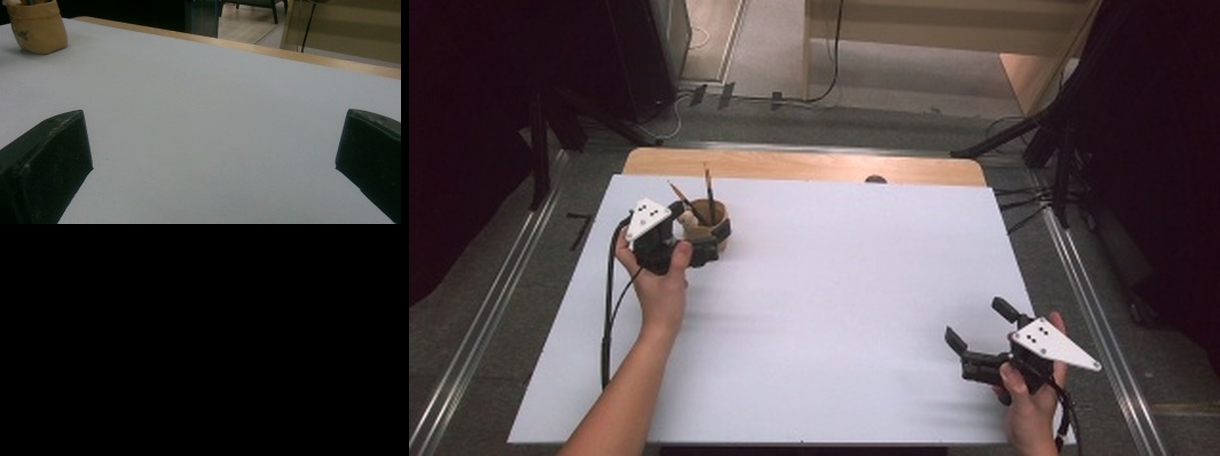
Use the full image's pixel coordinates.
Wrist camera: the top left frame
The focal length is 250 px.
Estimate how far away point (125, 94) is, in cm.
31.1
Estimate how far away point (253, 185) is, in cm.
19.3
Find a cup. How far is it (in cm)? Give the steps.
Pixel: (36, 25)
Endpoints: (12, 32), (60, 17)
Size in the image = √((60 - 12)² + (32 - 17)²) = 50 px
Actual size ≈ 8.1 cm
Depth = focal length · actual size / size in the image = 250 · 8.1 / 50 = 40.5 cm
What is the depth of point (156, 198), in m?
0.185
